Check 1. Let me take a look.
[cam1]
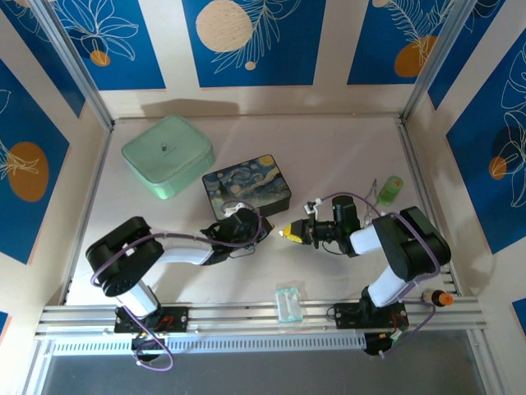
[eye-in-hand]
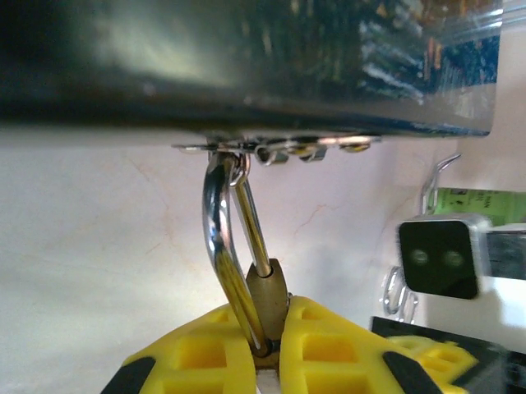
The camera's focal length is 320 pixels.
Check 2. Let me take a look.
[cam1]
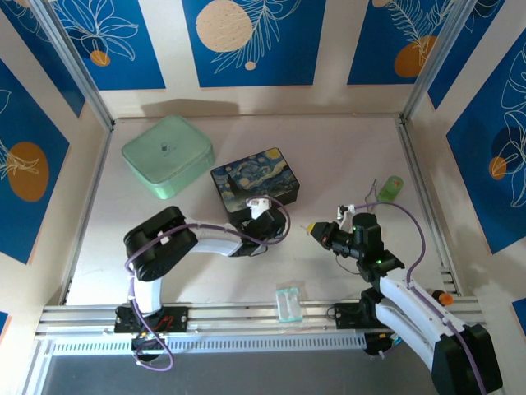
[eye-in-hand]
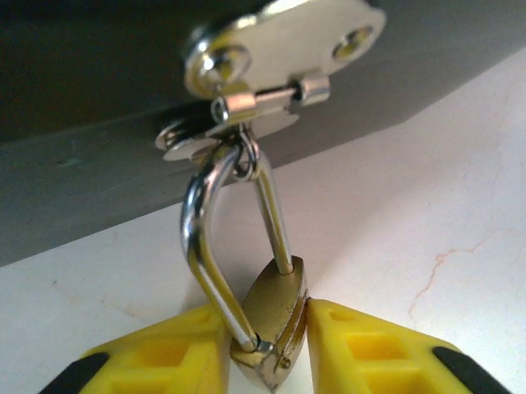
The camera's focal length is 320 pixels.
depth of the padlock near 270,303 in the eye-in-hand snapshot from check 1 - 8.3 centimeters
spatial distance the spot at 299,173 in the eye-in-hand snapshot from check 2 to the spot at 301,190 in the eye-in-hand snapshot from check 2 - 0.7 centimeters
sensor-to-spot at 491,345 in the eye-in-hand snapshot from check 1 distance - 14.2 centimeters
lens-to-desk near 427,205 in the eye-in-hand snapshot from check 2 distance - 14.1 centimeters
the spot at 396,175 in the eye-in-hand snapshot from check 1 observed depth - 31.1 centimeters
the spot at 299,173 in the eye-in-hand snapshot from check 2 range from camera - 12.1 centimeters
